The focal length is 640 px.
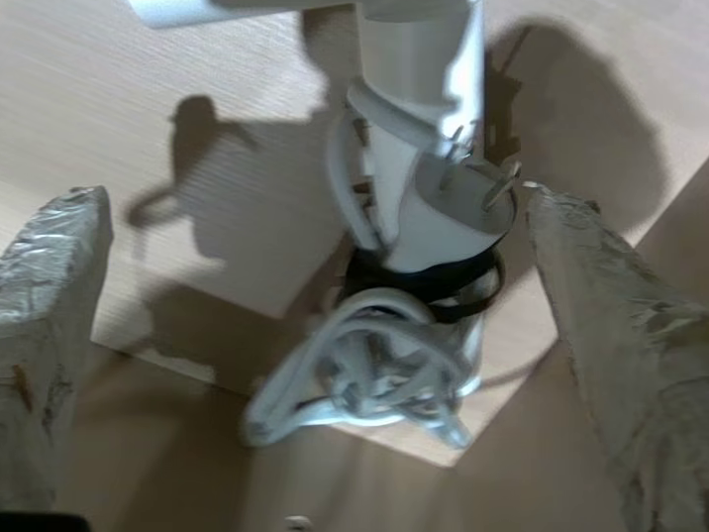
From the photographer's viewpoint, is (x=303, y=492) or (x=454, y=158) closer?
(x=454, y=158)

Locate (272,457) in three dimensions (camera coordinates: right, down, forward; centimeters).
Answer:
(-3.4, 7.7, 25.2)

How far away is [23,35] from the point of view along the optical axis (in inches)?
7.09

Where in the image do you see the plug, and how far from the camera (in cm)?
(460, 215), 16.5 cm

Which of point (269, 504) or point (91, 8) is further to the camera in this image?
point (269, 504)

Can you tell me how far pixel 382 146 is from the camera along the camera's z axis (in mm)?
163

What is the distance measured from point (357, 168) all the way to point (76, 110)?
0.310 feet

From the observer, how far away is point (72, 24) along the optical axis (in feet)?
0.590

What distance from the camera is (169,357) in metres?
0.253

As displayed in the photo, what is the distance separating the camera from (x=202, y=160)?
0.208 meters

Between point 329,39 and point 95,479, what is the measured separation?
16.9 centimetres

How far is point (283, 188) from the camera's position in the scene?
0.705 ft

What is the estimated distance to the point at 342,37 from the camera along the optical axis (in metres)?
0.189

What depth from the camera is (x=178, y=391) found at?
0.829ft

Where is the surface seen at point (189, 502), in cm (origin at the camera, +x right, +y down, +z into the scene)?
(-6.1, 8.6, 22.5)

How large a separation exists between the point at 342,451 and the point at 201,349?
0.073 metres
